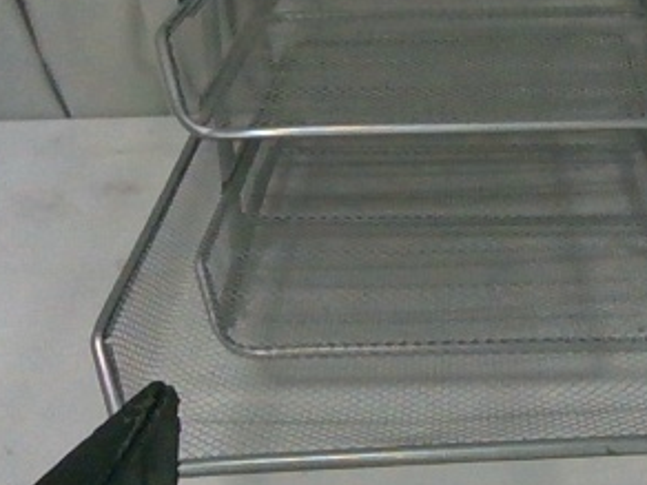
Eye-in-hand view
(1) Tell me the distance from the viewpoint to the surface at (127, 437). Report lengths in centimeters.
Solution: 9.1
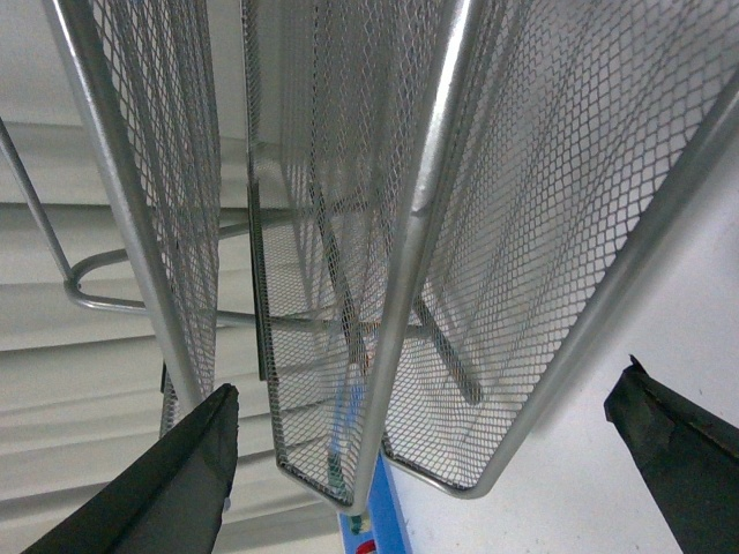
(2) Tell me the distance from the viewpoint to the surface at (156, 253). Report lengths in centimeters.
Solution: 10.4
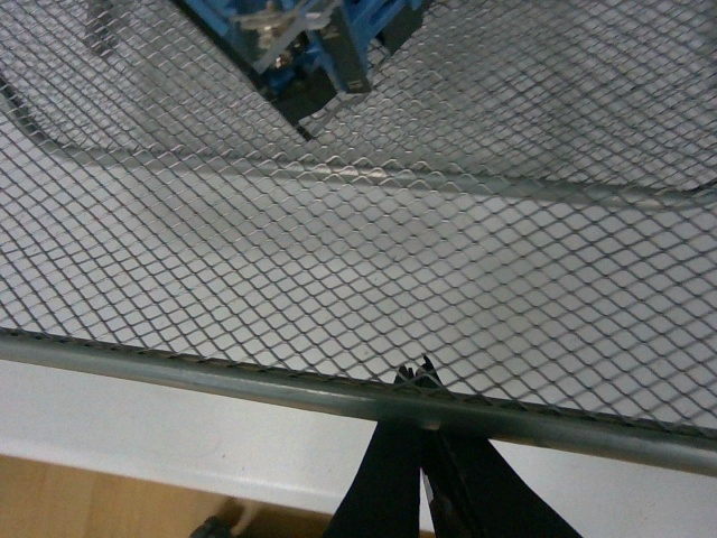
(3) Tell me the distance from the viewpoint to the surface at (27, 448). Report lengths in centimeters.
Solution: 19.7
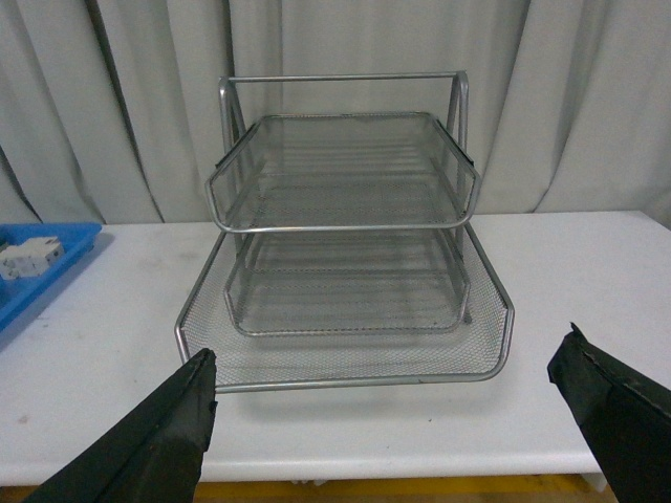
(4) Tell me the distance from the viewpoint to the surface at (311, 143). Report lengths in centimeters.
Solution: 66.4
